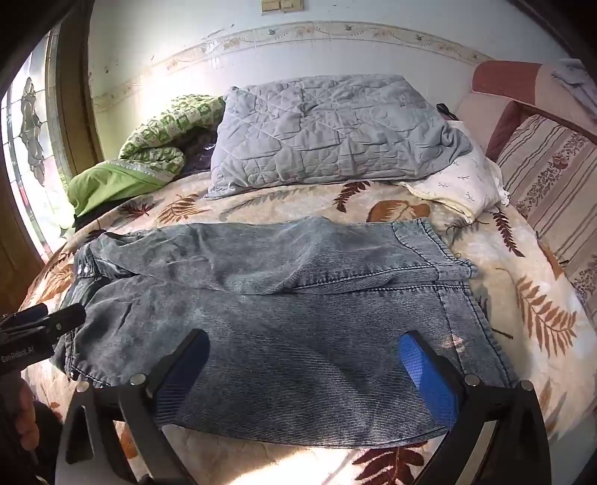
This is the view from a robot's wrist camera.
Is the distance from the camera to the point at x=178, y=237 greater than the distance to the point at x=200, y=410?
yes
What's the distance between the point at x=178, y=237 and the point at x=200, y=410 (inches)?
9.2 inches
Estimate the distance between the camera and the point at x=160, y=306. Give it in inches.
9.6 inches
